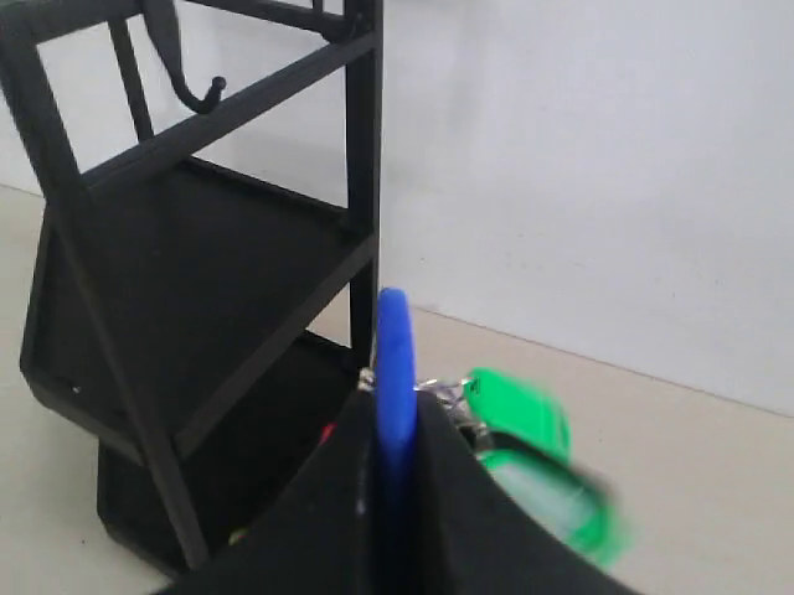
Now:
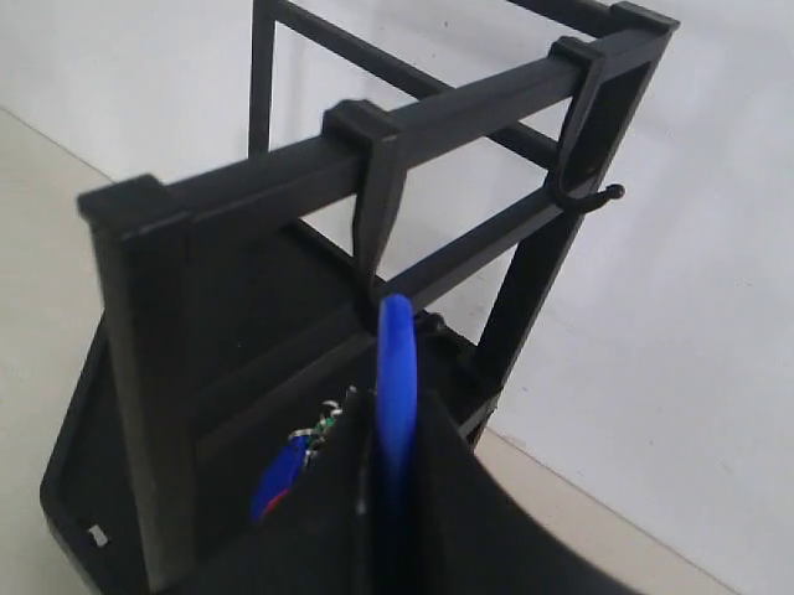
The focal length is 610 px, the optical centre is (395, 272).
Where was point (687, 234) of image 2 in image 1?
[491, 83]
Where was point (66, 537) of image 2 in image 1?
[49, 387]
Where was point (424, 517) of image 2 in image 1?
on the gripper
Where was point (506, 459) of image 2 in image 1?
[424, 323]
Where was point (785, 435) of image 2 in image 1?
[608, 224]
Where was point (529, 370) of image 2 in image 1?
[419, 240]
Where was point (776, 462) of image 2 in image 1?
[610, 249]
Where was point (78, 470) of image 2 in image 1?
[47, 346]
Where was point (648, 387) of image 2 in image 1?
[506, 221]
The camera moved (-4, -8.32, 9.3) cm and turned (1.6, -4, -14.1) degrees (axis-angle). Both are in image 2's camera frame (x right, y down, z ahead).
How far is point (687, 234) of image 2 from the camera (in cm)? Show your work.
Match in image 1: (491, 83)
Lens distortion: small
Corrected for the turn = (491, 83) rotated by (-1.6, 4, 14.1) degrees = (576, 133)
Shift in x = 576 - 687 = -111 px
Pixels from centre = 576 - 395 = 181 px
Depth = (focal length · move right - pixels from centre · move ahead) / shift = (610 · (-4) - 181 · 9.3) / (-111) = (-2440 - 1683.3) / (-111) = -4123.3 / (-111) = 37.1 cm
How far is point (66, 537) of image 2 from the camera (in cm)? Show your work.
Match in image 1: (49, 387)
Lens distortion: small
Corrected for the turn = (49, 387) rotated by (-1.6, 4, 14.1) degrees = (83, 320)
Shift in y = 320 - 537 = -217 px
Pixels from centre = 320 - 272 = 48 px
Depth = (focal length · move down - pixels from centre · move ahead) / shift = (610 · (-8.32) - 48 · 9.3) / (-217) = (-5075.2 - 446.4) / (-217) = -5521.6 / (-217) = 25.4 cm
